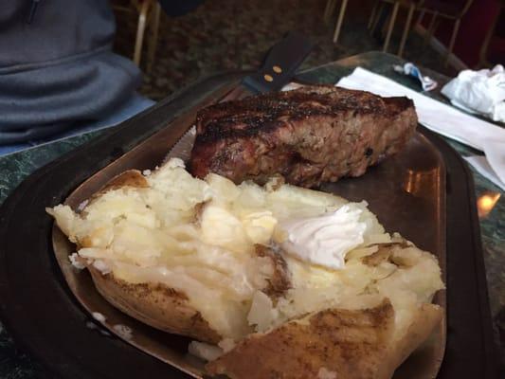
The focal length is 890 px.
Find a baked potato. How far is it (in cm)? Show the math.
Position in the image: (255, 273)
Edge pixels: (47, 210), (434, 324)
Apparent span = √((434 − 47)² + (324 − 210)²) = 403 px
Physical span ≈ 16.0 cm
Distance from the camera = focal length × physical span ÷ apparent span = 890 × 16.0 ÷ 403 = 35.3 cm
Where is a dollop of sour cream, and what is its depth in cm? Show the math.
Position in the image: (324, 236)
Edge pixels: (281, 245), (366, 227)
Apparent span = √((366 − 281)² + (245 − 227)²) = 87 px
Physical span ≈ 3.6 cm
Distance from the camera = focal length × physical span ÷ apparent span = 890 × 3.6 ÷ 87 = 36.8 cm
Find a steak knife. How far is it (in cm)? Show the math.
Position in the image: (258, 81)
Edge pixels: (165, 158), (307, 39)
Apparent span = √((307 − 165)² + (158 − 39)²) = 185 px
Physical span ≈ 11.5 cm
Distance from the camera = focal length × physical span ÷ apparent span = 890 × 11.5 ÷ 185 = 55.3 cm
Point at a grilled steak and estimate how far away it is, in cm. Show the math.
Position in the image: (301, 135)
Edge pixels: (193, 146), (415, 123)
Apparent span = √((415 − 193)² + (146 − 123)²) = 223 px
Physical span ≈ 11.7 cm
Distance from the camera = focal length × physical span ÷ apparent span = 890 × 11.7 ÷ 223 = 46.7 cm
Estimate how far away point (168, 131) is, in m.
0.46
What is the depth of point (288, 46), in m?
0.57
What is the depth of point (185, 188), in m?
0.40
